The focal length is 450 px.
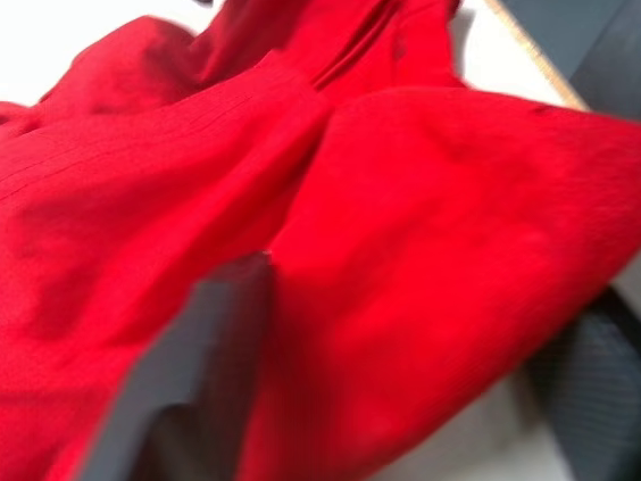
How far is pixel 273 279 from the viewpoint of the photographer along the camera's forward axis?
0.097 meters

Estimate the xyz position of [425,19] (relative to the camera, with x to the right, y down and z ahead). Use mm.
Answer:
(34, -71, 140)

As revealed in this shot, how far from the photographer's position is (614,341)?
0.062m

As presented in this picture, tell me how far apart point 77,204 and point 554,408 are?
4.48 inches

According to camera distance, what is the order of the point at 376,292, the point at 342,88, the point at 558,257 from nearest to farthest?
the point at 558,257 → the point at 376,292 → the point at 342,88

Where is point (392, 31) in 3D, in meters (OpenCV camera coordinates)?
(0.024, -0.069, 0.145)

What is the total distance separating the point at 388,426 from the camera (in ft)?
0.254

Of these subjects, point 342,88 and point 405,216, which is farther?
point 342,88

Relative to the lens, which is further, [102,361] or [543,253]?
[102,361]

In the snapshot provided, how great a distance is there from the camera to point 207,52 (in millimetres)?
170

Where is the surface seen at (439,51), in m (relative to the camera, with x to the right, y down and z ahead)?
(0.036, -0.057, 0.132)

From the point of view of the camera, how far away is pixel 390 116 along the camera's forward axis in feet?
0.334

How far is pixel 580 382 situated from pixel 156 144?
0.361ft

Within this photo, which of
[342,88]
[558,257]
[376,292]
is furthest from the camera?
[342,88]

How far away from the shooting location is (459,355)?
7.3 centimetres

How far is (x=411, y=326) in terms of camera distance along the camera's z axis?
0.082m

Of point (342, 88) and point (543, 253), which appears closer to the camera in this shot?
point (543, 253)

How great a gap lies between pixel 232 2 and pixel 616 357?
0.170 meters

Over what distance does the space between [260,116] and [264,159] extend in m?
0.015

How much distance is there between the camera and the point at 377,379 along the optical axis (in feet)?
0.269

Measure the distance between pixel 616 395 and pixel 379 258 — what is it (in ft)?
0.153

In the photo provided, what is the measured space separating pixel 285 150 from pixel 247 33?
3.05 inches

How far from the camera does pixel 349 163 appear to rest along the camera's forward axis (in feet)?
0.342
